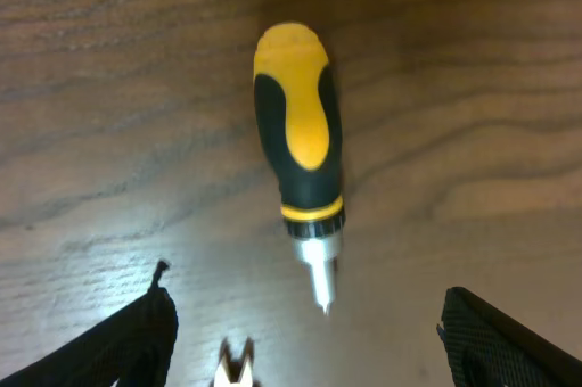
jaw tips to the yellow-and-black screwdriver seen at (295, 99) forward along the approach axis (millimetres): 48
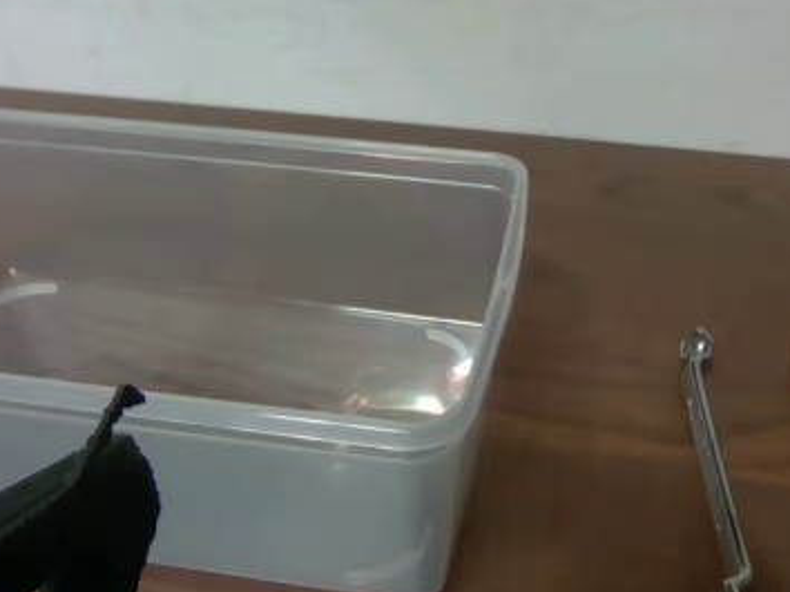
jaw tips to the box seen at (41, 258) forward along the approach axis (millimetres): 282
